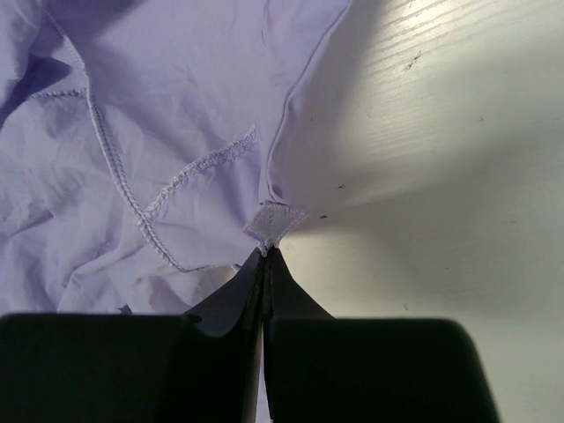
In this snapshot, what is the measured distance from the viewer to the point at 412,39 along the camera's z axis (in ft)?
0.502

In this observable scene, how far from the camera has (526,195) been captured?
162 millimetres

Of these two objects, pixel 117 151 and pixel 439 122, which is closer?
pixel 439 122

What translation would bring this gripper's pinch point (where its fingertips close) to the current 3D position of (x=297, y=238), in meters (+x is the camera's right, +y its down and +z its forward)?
(0.015, -0.005, 0.066)

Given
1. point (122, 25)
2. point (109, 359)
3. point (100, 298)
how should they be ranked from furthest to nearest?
1. point (100, 298)
2. point (122, 25)
3. point (109, 359)

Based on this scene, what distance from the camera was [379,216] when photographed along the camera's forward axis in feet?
0.627

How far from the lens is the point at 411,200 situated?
18.2 centimetres

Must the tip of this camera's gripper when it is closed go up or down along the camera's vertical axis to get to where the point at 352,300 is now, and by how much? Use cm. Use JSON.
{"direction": "down", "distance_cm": 3.4}

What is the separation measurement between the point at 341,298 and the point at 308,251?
0.038 m

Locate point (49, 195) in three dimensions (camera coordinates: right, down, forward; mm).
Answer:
(-186, -20, 273)

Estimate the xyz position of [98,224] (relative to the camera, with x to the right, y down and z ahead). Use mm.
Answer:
(-144, 4, 267)

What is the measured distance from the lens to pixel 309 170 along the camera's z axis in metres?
0.194

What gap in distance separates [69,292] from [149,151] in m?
0.170

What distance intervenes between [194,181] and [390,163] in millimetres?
118

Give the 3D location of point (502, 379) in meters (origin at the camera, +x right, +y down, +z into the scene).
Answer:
(0.131, 0.095, 0.205)

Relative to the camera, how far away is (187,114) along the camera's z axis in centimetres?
21.1

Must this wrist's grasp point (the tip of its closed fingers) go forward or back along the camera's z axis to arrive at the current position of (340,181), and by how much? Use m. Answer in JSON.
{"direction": "forward", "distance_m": 0.042}

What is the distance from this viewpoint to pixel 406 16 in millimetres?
150

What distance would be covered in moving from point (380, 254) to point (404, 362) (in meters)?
0.175

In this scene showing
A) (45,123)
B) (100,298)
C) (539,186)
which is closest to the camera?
(539,186)

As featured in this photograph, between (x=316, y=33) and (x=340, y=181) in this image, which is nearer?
(x=316, y=33)

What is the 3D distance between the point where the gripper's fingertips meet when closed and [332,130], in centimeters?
7.8

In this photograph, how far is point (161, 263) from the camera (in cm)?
25.0

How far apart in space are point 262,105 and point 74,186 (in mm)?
170

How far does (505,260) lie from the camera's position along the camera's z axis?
0.177 metres

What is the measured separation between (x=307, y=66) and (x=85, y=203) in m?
0.201

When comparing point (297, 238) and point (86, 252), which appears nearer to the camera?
point (297, 238)
